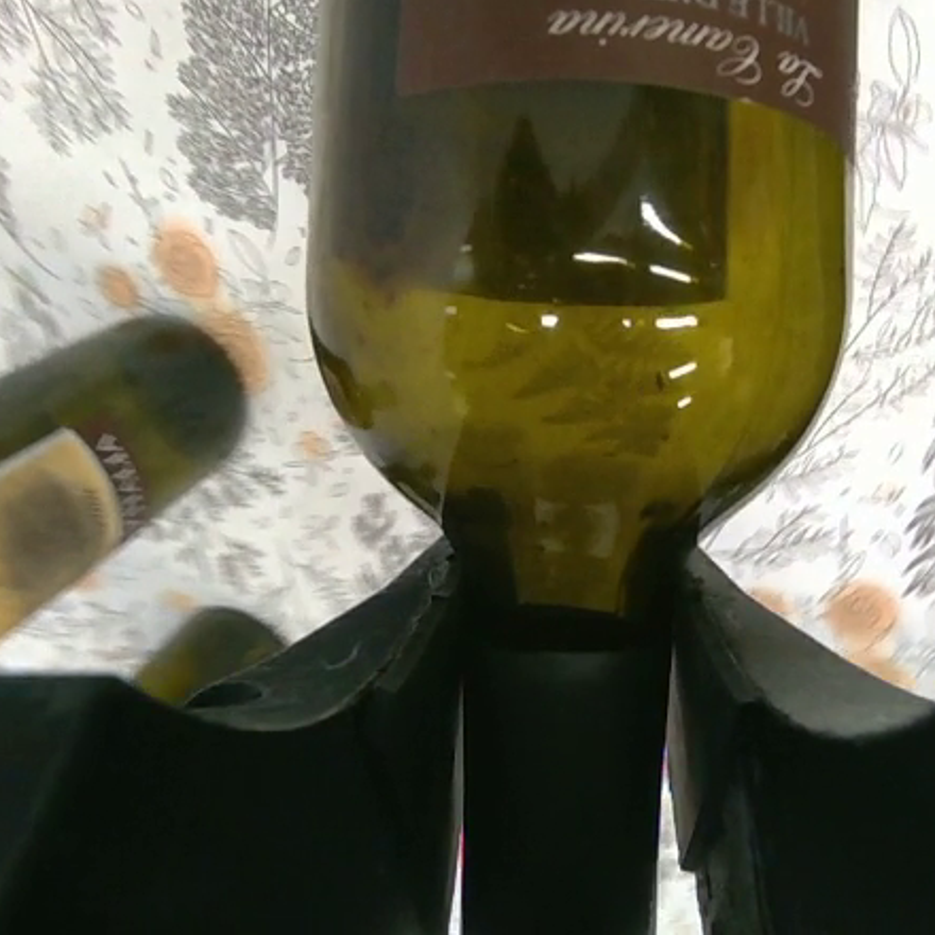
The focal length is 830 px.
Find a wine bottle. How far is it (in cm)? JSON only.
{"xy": [579, 266], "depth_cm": 8.7}
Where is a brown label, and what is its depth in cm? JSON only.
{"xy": [725, 5], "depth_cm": 8.4}
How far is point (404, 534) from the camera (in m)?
0.374
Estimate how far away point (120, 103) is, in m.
0.314
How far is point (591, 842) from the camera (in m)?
0.108
